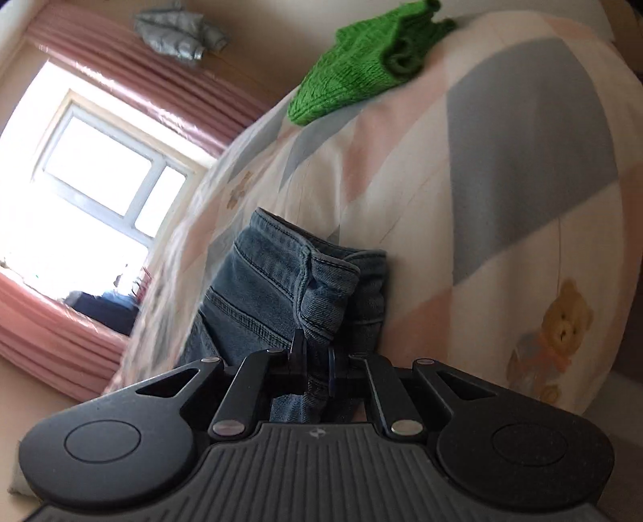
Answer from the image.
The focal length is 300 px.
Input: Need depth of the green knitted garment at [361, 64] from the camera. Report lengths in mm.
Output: 260 mm
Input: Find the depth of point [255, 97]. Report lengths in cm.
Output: 179.3 cm
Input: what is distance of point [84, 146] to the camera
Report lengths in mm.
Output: 2019 mm
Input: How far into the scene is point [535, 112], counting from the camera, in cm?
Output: 11.8 cm
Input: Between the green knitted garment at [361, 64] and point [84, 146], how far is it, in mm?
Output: 3135 mm
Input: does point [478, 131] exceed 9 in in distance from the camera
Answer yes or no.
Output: no
